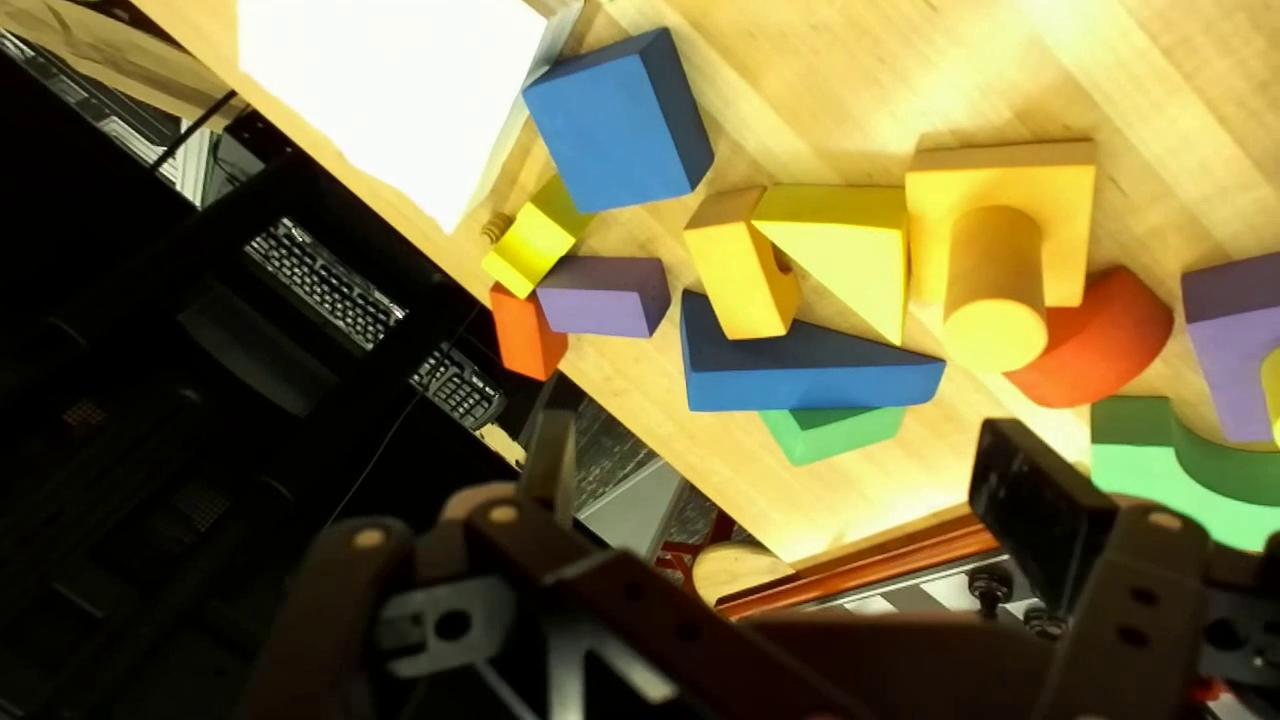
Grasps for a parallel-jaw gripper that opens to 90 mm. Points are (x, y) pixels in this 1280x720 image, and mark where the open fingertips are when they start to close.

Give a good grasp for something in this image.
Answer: [[869, 176], [907, 319]]

